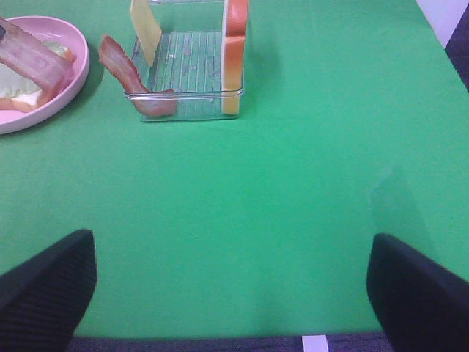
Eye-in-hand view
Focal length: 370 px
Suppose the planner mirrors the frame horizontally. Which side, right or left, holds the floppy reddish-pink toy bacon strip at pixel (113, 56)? right
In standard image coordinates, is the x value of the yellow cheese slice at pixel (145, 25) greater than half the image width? no
